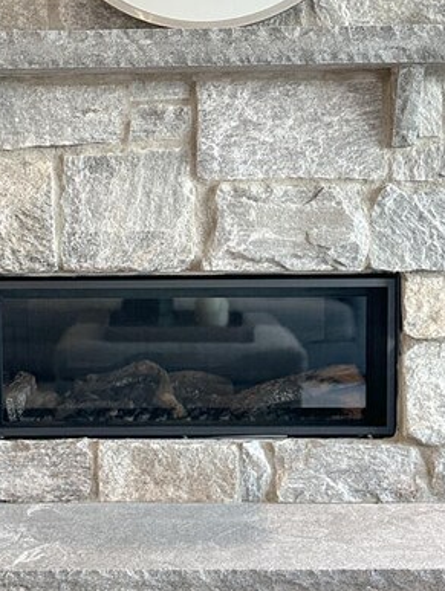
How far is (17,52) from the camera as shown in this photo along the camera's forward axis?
211cm

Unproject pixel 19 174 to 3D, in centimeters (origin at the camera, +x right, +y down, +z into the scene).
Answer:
(-46, -28, 230)

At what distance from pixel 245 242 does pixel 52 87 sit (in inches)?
22.1

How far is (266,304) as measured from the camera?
249 centimetres

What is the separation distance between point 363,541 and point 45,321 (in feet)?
2.92

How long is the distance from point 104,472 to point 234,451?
0.31 metres

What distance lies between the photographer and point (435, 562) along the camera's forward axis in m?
2.08

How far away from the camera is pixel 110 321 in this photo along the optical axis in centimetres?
248

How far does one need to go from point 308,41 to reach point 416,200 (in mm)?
466

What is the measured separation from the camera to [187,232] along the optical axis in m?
2.36

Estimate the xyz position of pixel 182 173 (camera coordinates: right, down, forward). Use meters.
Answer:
(-0.09, -0.28, 2.34)

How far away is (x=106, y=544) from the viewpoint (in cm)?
213

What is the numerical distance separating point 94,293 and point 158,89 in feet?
1.66

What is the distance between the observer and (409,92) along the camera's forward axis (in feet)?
7.43

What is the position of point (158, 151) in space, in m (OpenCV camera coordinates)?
(-0.15, -0.33, 2.32)

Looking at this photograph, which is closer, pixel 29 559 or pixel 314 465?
pixel 29 559

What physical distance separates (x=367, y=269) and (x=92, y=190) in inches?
26.0

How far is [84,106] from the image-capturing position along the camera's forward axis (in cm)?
229

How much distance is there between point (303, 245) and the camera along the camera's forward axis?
7.79ft
